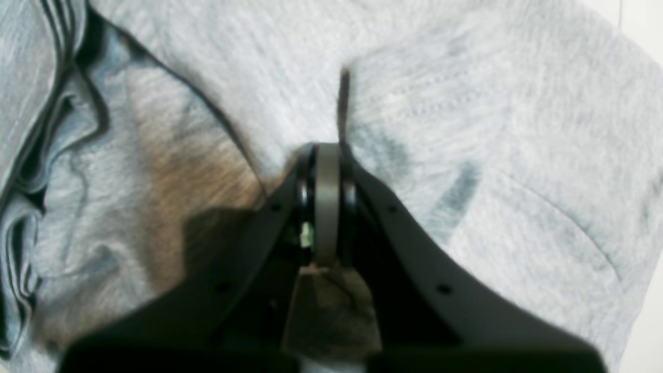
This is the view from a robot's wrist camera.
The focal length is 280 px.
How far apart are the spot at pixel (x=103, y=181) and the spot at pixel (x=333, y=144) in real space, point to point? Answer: Just about 8.1 centimeters.
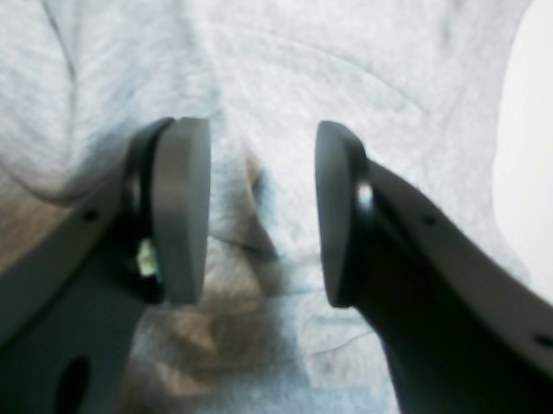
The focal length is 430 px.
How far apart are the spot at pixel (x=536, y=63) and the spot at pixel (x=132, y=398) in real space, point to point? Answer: Just about 22.0 centimeters.
